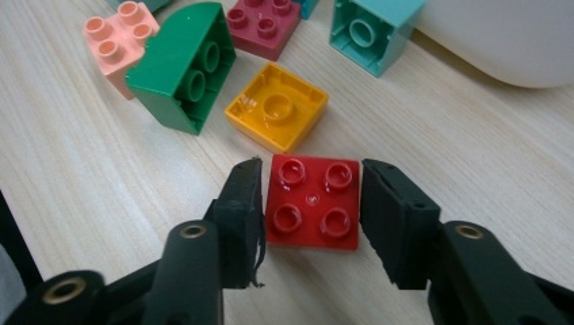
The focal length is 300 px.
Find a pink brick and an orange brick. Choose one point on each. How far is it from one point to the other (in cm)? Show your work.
Pink brick: pixel (264, 20), depth ~ 14.1 cm
Orange brick: pixel (275, 110), depth ~ 12.8 cm
Difference in the image plane ~ 4.6 cm
Depth difference = 14.1 - 12.8 = 1.3 cm
Total distance = sqrt(difference in the image plane**2 + depth difference**2) = sqrt(4.6**2 + 1.3**2) = 4.8 cm
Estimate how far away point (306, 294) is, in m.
0.108
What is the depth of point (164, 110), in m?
0.117
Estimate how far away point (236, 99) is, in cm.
12.2
